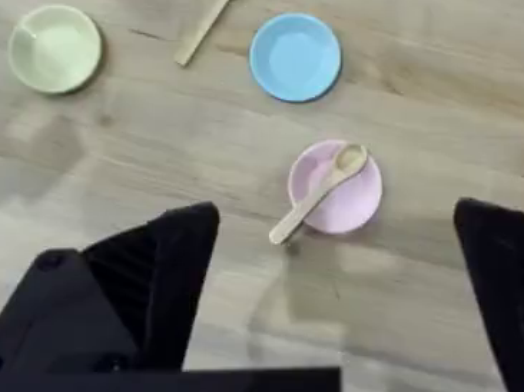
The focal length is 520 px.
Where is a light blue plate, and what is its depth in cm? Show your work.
Location: (295, 55)
Opposite edges: (249, 57), (341, 57)
Size in pixels = 341 − 249 = 92 px
Real size ≈ 7.9 cm
Depth = focal length × real size ÷ size in pixels = 520 × 7.9 ÷ 92 = 44.7 cm
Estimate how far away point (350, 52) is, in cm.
46.3
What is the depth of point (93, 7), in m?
0.467
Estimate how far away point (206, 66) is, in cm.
46.2
